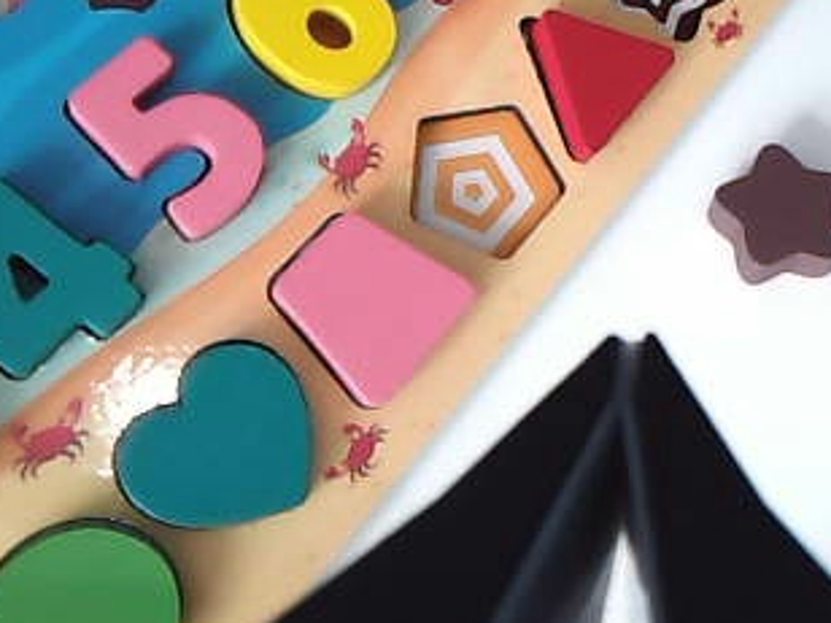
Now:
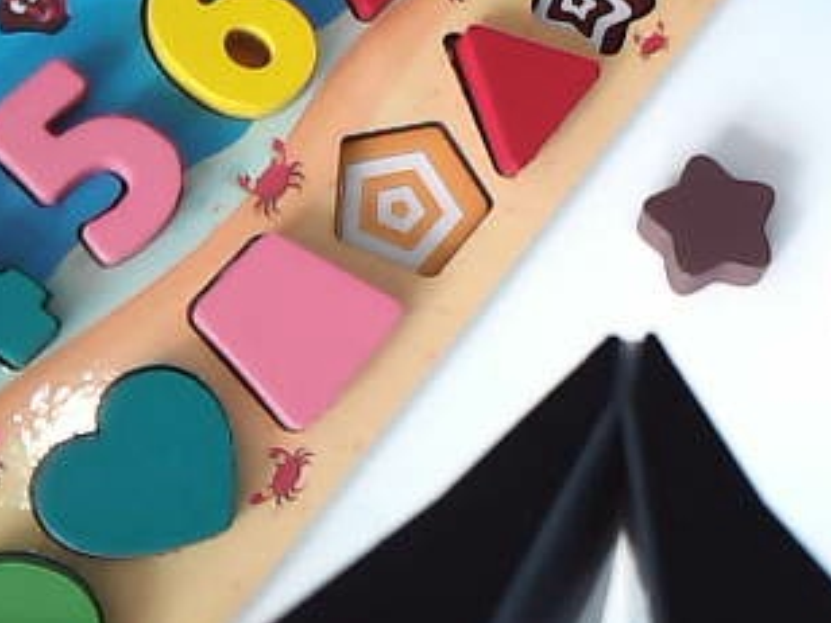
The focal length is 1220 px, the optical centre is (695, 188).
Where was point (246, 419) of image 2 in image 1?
[323, 395]
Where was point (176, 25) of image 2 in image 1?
[260, 5]
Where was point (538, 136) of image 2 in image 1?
[611, 121]
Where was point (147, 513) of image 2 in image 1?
[224, 485]
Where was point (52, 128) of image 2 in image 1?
[139, 104]
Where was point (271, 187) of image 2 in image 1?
[349, 167]
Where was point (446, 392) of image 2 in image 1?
[516, 374]
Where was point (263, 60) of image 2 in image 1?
[344, 41]
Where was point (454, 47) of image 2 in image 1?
[530, 31]
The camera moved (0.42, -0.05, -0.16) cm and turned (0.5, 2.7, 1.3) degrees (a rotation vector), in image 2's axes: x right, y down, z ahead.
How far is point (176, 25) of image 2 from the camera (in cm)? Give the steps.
Match in image 1: (260, 5)
Lens distortion: small
With the camera's turn undone = (260, 5) rotated by (-0.5, -2.7, -1.3) degrees = (191, 23)
Parallax in x = 191 - 176 = 15 px
Pixels from centre = 191 - 695 = -504 px
Depth = (focal length * move right - pixels from centre * move ahead) / parallax = (1220 * 0.42 - (-504) * (-0.16)) / 15 = (512.4 - 80.64) / 15 = 431.76 / 15 = 28.8 cm
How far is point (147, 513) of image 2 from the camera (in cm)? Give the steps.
Match in image 1: (224, 485)
Lens distortion: small
With the camera's turn undone = (224, 485) rotated by (-0.5, -2.7, -1.3) degrees = (163, 514)
Parallax in x = 163 - 147 = 16 px
Pixels from centre = 163 - 695 = -532 px
Depth = (focal length * move right - pixels from centre * move ahead) / parallax = (1220 * 0.42 - (-532) * (-0.16)) / 16 = (512.4 - 85.12) / 16 = 427.28 / 16 = 26.7 cm
